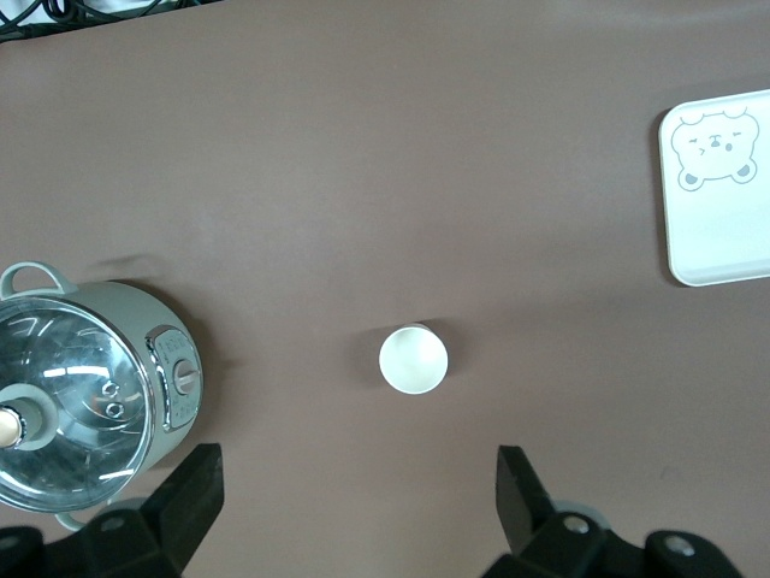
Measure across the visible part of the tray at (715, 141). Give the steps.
Actual span ≈ 22.2 cm
Opposite edges: (714, 99), (714, 283)
Span in the image = 283 - 99 = 184 px
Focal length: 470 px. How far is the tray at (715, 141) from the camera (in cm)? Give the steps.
Distance from the camera = focal length · actual span / span in the image = 470 · 22.2 / 184 = 56.7 cm
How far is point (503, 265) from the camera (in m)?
0.591
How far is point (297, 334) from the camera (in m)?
0.614
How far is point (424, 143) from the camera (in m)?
0.579
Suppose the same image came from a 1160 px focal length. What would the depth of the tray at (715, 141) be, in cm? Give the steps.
Distance from the camera = focal length · actual span / span in the image = 1160 · 22.2 / 184 = 140.0 cm
